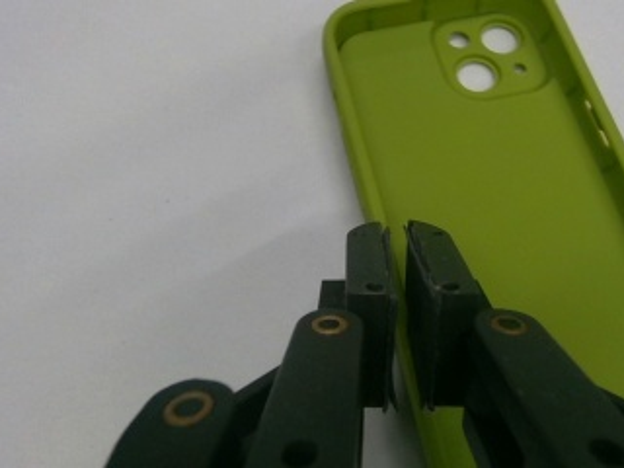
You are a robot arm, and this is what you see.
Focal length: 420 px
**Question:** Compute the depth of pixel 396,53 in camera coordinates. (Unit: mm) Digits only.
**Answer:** 135

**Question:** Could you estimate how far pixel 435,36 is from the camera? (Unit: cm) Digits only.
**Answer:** 13.8

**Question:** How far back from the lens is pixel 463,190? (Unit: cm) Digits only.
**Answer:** 11.1

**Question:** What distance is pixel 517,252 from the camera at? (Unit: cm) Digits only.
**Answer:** 10.4

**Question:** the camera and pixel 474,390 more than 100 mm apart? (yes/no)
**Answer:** No.

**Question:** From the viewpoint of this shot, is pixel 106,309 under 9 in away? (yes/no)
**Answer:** Yes.

